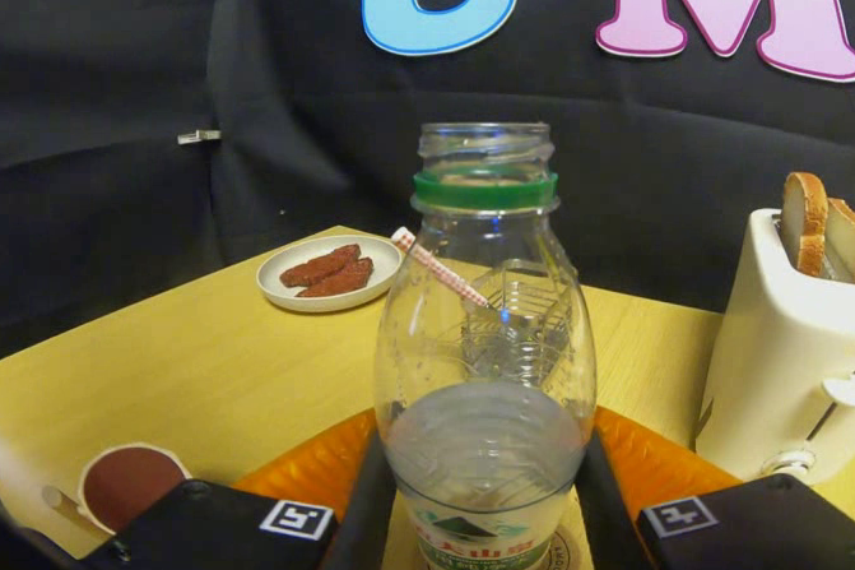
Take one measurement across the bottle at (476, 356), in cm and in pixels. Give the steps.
Actual span ~ 5.4 cm
Endpoints: (376, 356), (594, 356)
Span in the image = 594 - 376 = 218 px
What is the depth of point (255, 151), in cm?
83.5
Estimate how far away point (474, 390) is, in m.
0.087
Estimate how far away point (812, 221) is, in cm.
18.3
